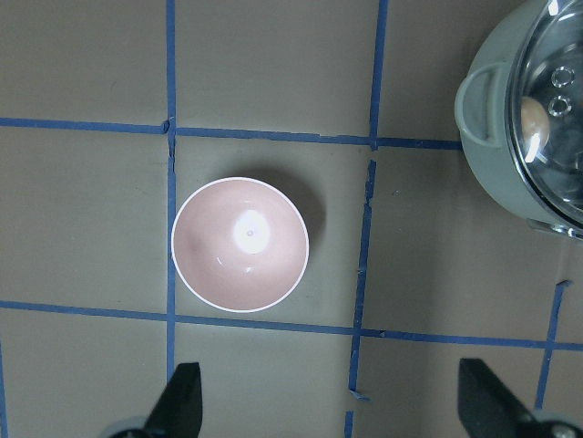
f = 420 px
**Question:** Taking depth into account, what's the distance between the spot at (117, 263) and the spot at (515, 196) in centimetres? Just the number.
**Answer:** 46.2

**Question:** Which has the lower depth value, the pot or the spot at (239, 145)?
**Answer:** pot

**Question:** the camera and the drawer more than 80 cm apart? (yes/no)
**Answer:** Drawer not found.

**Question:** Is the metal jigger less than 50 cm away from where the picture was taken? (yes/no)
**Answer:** Metal jigger not found.

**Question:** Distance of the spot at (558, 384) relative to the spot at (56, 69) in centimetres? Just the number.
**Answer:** 72.6

